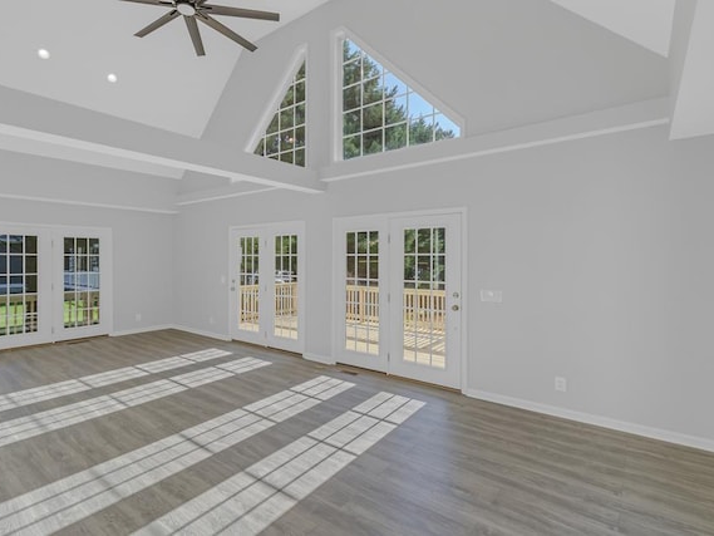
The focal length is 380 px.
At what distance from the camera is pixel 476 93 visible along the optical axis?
13.4 ft

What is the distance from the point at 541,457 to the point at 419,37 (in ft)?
14.4

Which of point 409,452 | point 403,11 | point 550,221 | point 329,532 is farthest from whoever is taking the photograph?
point 403,11

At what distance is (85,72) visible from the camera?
17.7ft

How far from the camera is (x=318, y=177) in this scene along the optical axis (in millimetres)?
5248

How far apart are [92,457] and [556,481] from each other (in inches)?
129

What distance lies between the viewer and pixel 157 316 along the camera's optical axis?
7709 mm

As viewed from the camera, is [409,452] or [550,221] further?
[550,221]

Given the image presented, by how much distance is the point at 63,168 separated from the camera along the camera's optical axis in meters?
6.12

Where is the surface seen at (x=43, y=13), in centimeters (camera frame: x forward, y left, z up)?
(462, 391, 317)

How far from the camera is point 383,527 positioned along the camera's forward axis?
212 centimetres

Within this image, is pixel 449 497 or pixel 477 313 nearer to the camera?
pixel 449 497

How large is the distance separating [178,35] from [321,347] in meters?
5.13

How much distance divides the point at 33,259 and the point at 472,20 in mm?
7349

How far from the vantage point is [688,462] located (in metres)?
2.87

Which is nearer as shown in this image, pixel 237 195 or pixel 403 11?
pixel 403 11

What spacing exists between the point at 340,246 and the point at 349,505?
3413mm

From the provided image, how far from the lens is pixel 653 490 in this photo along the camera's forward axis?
253cm

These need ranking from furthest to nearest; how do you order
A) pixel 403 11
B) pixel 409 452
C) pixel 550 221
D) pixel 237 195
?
pixel 237 195
pixel 403 11
pixel 550 221
pixel 409 452

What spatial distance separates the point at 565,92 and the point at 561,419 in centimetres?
301

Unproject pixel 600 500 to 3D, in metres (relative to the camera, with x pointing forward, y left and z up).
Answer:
(2.41, -1.49, -1.42)

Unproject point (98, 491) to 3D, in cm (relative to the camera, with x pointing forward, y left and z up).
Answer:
(237, 164, -141)

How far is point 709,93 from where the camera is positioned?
2286mm
